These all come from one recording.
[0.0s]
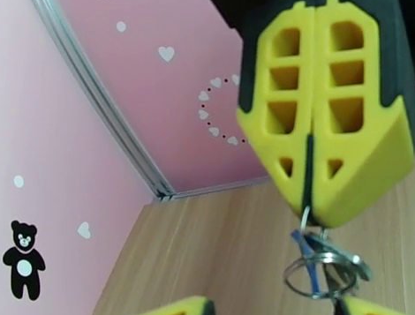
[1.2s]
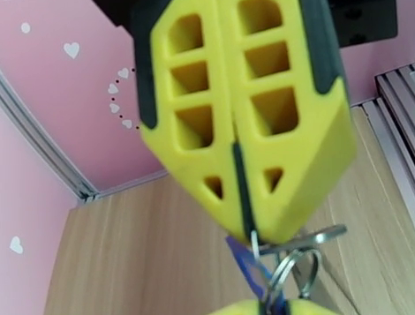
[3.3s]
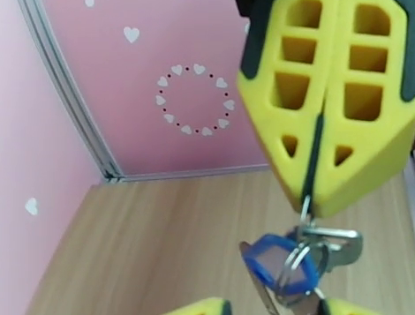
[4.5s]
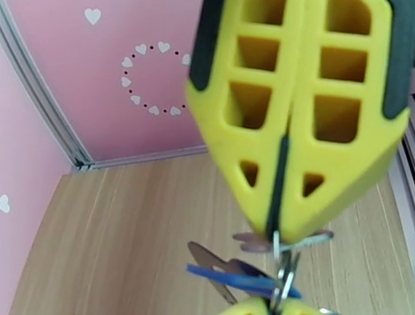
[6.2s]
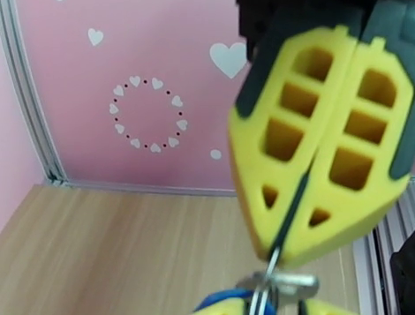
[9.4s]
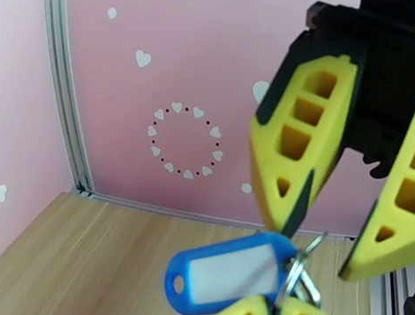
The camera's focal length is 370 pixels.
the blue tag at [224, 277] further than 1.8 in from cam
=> Yes.
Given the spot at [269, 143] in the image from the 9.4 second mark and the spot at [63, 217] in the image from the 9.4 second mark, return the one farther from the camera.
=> The spot at [63, 217] in the image from the 9.4 second mark, it's more distant.
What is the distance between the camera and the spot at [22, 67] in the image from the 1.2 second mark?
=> Close to 28.0 in.
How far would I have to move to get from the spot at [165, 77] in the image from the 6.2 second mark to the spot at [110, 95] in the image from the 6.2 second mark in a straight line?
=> About 5.4 in.
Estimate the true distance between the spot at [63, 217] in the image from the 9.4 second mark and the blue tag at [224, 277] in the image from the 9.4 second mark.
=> roughly 29.6 in
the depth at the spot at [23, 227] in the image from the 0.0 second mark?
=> The spot at [23, 227] in the image from the 0.0 second mark sits about 24.9 in away.
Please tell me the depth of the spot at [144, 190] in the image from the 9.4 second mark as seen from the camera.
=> Close to 34.6 in.
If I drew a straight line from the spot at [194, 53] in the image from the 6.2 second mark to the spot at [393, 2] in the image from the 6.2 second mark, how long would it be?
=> About 22.3 in, straight-line.
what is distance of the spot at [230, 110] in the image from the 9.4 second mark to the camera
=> That's 27.8 in.
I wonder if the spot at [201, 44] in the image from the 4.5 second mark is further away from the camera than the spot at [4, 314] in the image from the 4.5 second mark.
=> No.
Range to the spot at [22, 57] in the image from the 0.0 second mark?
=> It's roughly 27.6 in from the lens.
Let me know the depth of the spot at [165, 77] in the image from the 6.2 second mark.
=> Roughly 27.0 in from the viewpoint.
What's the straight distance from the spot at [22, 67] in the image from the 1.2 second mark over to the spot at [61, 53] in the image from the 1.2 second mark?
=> Close to 4.6 in.
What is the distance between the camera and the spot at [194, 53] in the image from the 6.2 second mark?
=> That's 25.3 in.
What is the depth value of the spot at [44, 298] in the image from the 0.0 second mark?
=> 24.5 in.
